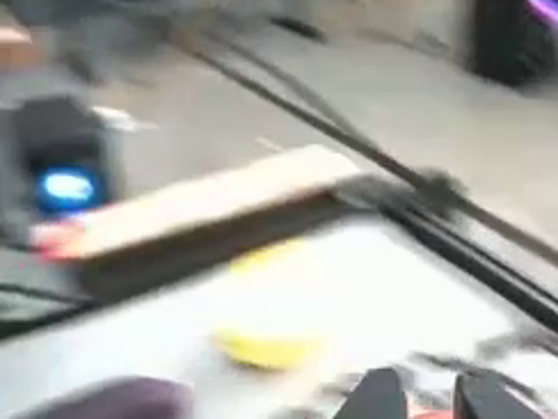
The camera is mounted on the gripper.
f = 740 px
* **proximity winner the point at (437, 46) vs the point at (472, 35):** the point at (472, 35)
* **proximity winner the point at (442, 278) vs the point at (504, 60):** the point at (442, 278)
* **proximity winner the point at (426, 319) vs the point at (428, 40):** the point at (426, 319)
